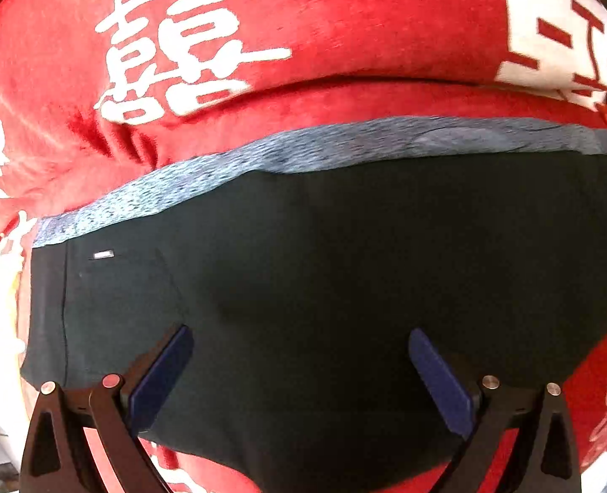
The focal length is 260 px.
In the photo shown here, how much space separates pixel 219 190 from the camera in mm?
143

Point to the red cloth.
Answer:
[381,18]

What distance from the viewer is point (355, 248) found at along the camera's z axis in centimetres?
12.3

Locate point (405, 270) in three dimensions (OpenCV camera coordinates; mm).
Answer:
(49, 11, 117)

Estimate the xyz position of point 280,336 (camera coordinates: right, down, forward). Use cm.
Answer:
(-1.1, 4.4, 12.1)

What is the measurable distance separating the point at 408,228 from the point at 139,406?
135 millimetres

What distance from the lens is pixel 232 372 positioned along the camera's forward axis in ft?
0.392

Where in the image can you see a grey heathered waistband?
(297,149)

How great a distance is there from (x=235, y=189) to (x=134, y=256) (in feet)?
0.278

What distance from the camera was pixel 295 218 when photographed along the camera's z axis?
0.131 m

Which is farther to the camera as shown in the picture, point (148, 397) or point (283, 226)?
point (283, 226)

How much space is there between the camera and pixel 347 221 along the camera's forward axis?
127 millimetres

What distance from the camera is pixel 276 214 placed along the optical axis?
0.133 m

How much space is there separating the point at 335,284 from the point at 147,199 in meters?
0.130

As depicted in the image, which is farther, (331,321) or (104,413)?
(331,321)

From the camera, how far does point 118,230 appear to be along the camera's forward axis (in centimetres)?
15.6

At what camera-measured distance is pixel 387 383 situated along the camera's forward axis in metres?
0.108

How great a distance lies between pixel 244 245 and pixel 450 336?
0.115 metres
